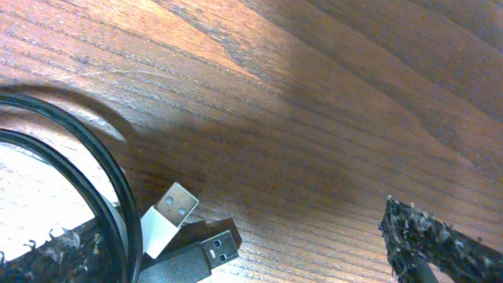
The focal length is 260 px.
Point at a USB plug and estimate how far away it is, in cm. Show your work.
Position in the image: (165, 216)
Edge pixels: (143, 245), (186, 191)
Size in pixels = √((186 − 143)² + (245 − 191)²) = 69 px
Actual size ≈ 2.5 cm
Distance = focal length × actual size ÷ size in pixels = 260 × 2.5 ÷ 69 = 9.4 cm
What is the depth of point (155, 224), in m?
0.093
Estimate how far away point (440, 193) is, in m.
0.111
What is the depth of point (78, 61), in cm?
8.9
